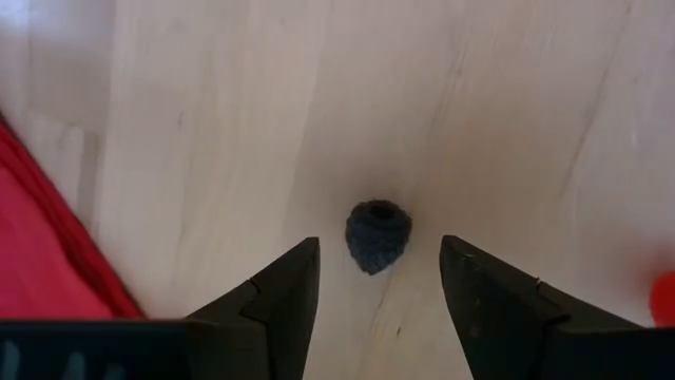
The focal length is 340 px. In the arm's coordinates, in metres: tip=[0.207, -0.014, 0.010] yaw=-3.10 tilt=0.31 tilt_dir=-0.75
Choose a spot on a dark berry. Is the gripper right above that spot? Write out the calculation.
Dark berry: at (377, 234)
Going straight down, the gripper lands at: (374, 247)
Error right in the image: about 0.001 m
Error up in the image: about 0.004 m
Image right, in the arm's axes = (cos(yaw), sin(yaw)) = (cos(-3.10), sin(-3.10)) = (-0.999, -0.042)
Image up, in the arm's axes = (-sin(yaw), cos(yaw)) = (0.042, -0.999)
Move = error right * image right + error up * image up = 0.001 * (-0.999, -0.042) + 0.004 * (0.042, -0.999) = (-0.001, -0.004) m
Target = tip + move = (0.207, -0.014) + (-0.001, -0.004) = (0.206, -0.018) m
Length of the move = sqrt((-0.001)^2 + (-0.004)^2) = 0.004 m
Lined up (within 0.02 m)? 0.004 < 0.02, so yes
